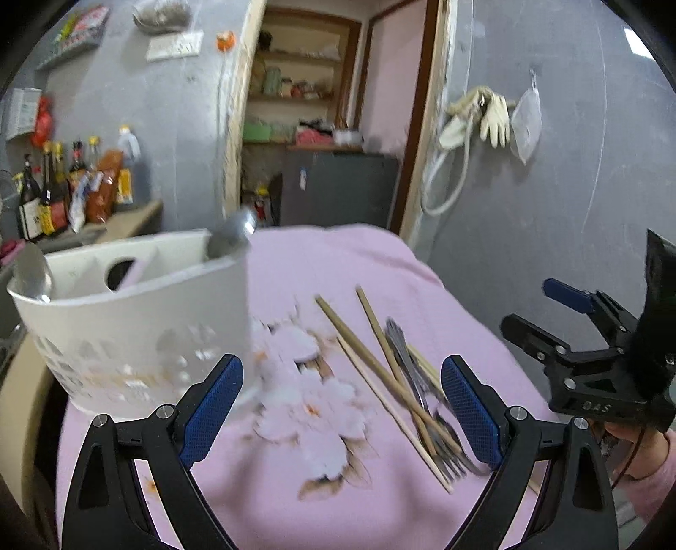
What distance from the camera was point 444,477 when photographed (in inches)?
5.64

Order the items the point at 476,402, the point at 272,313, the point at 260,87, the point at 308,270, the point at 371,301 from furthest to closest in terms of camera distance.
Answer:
the point at 260,87 → the point at 308,270 → the point at 371,301 → the point at 272,313 → the point at 476,402

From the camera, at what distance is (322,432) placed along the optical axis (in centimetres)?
16.9

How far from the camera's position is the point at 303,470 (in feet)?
0.461

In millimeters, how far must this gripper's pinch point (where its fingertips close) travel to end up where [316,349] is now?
121

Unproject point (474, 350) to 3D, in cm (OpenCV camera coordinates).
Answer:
(15.6, 7.5, 26.3)

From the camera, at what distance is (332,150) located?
1121 millimetres

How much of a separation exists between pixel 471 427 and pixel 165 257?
0.634 ft

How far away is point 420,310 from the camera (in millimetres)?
320

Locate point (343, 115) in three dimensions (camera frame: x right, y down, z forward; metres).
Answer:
(0.030, -1.316, 1.707)

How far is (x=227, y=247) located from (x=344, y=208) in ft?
3.988

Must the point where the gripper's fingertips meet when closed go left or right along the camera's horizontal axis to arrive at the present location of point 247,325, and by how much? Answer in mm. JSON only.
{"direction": "left", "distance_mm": 58}

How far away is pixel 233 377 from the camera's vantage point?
0.098 m

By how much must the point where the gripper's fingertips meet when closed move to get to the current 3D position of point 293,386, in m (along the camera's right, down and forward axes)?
(-0.039, 0.050, 0.073)

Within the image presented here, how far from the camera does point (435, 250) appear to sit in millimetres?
1081

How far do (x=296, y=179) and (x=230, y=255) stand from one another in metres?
1.295

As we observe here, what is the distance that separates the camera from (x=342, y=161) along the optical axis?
113.3cm

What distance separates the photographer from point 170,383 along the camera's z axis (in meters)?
0.123

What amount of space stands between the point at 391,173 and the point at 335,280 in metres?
1.137

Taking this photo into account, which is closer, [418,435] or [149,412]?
[149,412]

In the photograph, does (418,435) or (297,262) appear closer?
(418,435)

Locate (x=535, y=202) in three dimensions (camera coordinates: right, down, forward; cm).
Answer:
(60.2, -25.6, 60.0)

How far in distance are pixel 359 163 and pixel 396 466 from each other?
4.127ft

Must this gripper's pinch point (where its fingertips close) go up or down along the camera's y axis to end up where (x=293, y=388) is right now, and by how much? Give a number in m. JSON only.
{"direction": "down", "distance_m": 0.050}

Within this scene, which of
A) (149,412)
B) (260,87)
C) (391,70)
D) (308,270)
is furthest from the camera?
(260,87)

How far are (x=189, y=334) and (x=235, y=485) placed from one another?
10.6 cm

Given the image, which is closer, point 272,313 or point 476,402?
point 476,402
